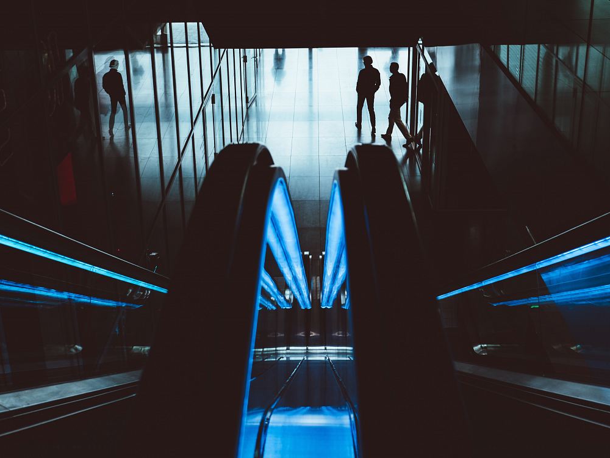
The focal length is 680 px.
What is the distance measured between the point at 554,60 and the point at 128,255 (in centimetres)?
602

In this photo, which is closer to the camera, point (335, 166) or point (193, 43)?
point (193, 43)

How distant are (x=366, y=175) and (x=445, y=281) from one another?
8.77 metres

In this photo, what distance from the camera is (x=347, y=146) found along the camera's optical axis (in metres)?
15.5

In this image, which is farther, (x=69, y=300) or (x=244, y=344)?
(x=69, y=300)

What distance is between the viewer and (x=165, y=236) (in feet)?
31.6

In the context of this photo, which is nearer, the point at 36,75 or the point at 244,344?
the point at 244,344

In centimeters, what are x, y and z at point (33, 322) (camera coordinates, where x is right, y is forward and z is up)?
(-182, 456, -63)

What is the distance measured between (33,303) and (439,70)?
1158 cm

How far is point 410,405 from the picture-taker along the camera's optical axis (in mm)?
2220

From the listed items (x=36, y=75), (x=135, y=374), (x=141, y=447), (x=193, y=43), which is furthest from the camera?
(x=193, y=43)

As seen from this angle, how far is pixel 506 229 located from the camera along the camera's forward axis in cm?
1232

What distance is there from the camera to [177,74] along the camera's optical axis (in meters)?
10.2

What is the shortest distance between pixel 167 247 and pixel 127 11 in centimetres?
329

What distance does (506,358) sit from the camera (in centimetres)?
508

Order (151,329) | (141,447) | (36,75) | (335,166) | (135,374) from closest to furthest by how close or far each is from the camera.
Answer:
1. (141,447)
2. (135,374)
3. (36,75)
4. (151,329)
5. (335,166)

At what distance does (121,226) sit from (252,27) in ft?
19.4

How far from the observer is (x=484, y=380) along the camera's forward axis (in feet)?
12.9

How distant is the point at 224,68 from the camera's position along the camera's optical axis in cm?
1433

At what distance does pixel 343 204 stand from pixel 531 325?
9.65ft

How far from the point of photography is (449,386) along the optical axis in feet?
7.49

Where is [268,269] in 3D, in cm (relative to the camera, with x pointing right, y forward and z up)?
(-75, 1403, -84)

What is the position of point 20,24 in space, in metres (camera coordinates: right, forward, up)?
(-2.31, 5.52, 1.66)
